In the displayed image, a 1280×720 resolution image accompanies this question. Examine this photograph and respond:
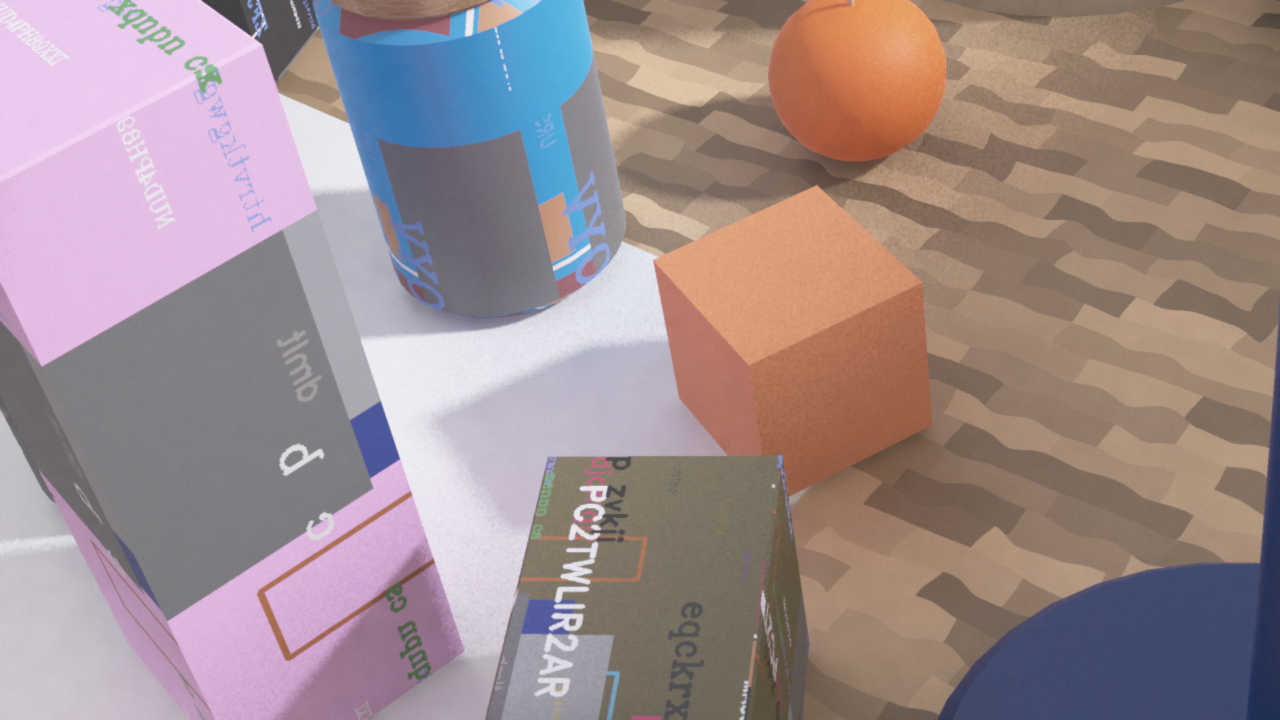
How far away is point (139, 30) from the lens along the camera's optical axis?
404 millimetres

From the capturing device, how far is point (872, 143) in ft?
2.094

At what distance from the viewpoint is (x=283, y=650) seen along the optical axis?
18.92 inches

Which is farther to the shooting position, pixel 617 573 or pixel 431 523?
pixel 431 523

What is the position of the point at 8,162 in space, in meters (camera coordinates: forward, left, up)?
(0.374, 0.123, 0.038)

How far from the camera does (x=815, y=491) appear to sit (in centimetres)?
55.3

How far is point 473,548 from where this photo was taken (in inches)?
21.82

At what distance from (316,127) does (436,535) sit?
22.6 centimetres

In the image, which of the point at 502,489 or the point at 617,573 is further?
the point at 502,489

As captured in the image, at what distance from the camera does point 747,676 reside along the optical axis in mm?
414

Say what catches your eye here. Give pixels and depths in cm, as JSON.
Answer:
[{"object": "block", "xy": [797, 338], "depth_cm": 51.7}]

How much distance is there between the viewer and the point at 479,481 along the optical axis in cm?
57.4

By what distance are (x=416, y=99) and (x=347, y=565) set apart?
0.502 feet

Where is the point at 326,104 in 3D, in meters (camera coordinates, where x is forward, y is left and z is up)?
(0.740, 0.121, 0.098)

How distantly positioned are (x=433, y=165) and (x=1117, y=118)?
24.1 centimetres

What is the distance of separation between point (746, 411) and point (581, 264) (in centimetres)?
11.0

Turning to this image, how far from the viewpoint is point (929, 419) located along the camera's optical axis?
0.561 m

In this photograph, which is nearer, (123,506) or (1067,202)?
(123,506)
